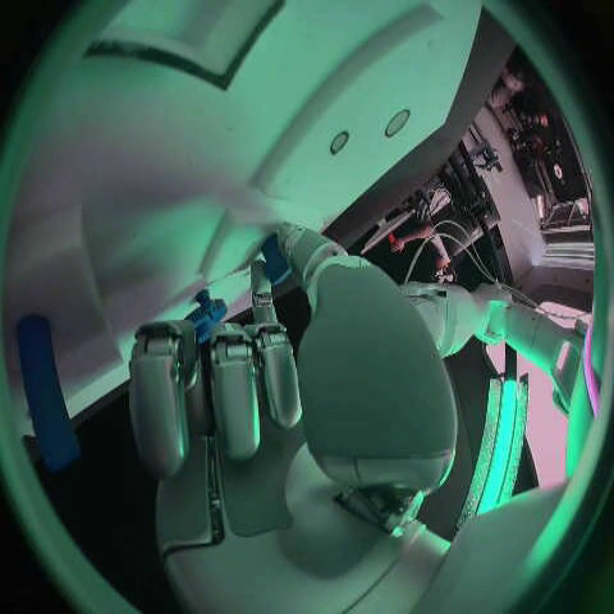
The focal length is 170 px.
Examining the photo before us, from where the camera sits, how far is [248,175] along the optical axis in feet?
0.229

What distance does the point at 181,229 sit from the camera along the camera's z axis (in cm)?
6.7

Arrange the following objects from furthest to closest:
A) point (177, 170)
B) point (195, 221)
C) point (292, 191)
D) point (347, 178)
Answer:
point (347, 178), point (292, 191), point (195, 221), point (177, 170)

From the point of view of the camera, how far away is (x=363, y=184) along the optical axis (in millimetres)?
159

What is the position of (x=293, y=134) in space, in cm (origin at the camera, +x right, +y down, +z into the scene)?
(-0.4, -6.0, 6.1)

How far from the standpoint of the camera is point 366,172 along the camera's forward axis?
0.132 m

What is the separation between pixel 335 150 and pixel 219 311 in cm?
15.9

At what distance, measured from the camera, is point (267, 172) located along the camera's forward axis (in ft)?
0.236

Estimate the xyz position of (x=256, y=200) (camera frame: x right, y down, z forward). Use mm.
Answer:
(-25, -47, 86)

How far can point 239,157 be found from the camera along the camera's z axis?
5.8cm

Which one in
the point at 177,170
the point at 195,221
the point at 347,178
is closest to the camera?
the point at 177,170

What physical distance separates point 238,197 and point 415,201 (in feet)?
4.964

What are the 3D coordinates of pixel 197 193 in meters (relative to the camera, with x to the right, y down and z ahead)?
(-0.044, -0.038, 0.059)

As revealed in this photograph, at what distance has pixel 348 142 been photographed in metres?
0.080

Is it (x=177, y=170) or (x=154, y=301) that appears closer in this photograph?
(x=177, y=170)

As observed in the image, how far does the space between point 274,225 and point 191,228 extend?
0.195 ft

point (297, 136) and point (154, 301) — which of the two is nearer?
point (297, 136)

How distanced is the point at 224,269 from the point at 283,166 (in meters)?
0.071

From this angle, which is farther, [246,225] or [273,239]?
[273,239]

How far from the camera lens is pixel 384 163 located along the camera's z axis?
0.445ft

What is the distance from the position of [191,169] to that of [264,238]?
7.4cm

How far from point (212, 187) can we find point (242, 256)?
59 mm

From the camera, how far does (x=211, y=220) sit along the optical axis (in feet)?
0.255
